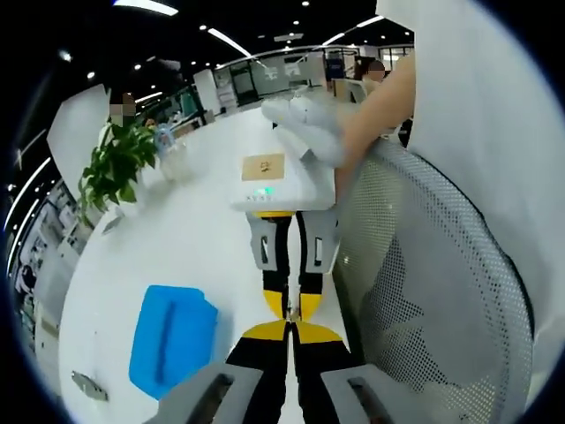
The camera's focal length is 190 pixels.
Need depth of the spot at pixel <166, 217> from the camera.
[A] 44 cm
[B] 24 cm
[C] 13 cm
[A]
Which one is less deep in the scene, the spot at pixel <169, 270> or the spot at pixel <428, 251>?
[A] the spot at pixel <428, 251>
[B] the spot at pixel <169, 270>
[A]
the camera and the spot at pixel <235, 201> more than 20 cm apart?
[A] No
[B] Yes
[A]
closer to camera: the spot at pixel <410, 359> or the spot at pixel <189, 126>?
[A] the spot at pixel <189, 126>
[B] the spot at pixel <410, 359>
[B]
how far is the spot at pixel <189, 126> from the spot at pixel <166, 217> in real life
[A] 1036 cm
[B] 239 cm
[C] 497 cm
[B]
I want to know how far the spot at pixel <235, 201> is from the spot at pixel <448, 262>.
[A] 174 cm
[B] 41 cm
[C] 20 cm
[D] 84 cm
[C]
